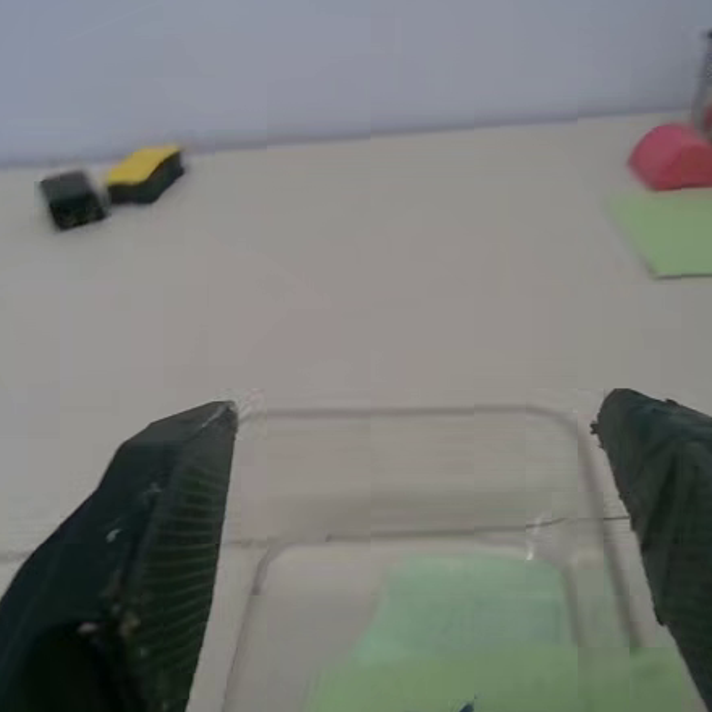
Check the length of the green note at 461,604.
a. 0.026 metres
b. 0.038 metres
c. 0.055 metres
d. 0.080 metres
c.
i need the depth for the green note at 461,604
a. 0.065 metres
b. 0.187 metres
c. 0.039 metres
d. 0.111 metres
b.
